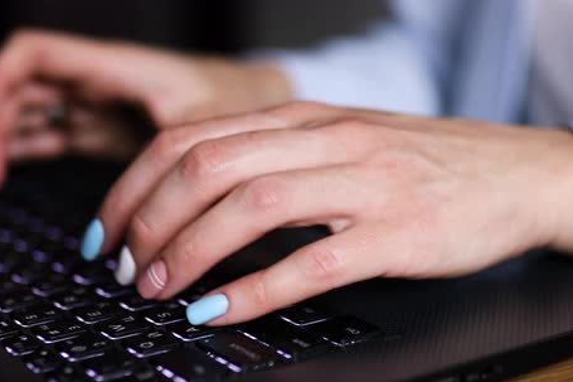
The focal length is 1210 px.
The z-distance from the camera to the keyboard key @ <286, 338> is 383mm.
